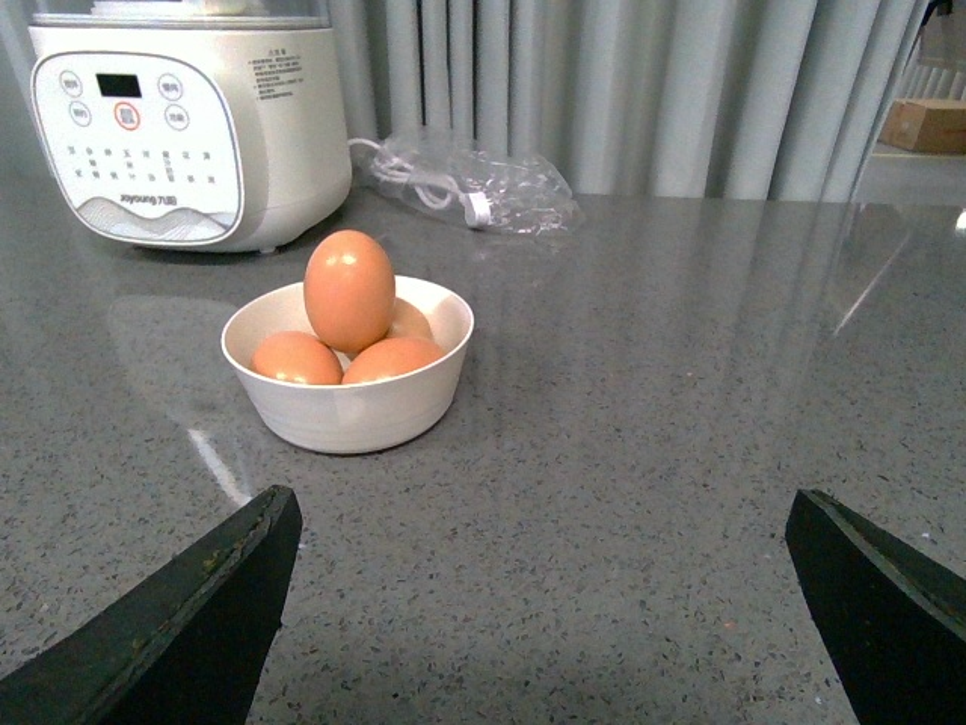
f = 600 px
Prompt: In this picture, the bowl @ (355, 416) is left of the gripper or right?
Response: left

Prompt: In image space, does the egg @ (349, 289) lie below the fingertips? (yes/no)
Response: no

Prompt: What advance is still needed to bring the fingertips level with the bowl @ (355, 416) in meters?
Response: approx. 0.134 meters

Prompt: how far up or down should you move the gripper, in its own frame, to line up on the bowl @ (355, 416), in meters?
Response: down 0.075 meters

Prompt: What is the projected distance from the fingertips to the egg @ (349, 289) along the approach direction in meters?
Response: approx. 0.177 meters

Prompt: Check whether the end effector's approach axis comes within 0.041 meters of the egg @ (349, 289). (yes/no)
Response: no

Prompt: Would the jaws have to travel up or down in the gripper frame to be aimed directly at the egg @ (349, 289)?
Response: down

